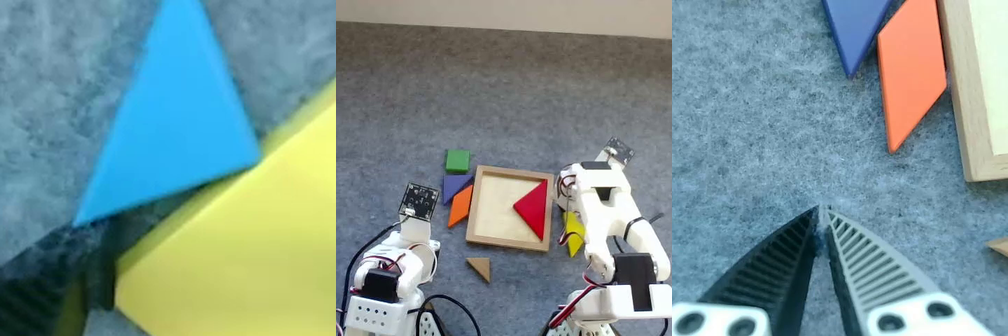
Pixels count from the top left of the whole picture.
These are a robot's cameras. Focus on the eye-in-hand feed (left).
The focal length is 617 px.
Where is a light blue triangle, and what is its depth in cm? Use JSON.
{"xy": [172, 106], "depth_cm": 9.7}
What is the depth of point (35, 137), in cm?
11.1
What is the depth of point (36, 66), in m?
0.106
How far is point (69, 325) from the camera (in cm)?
9.7
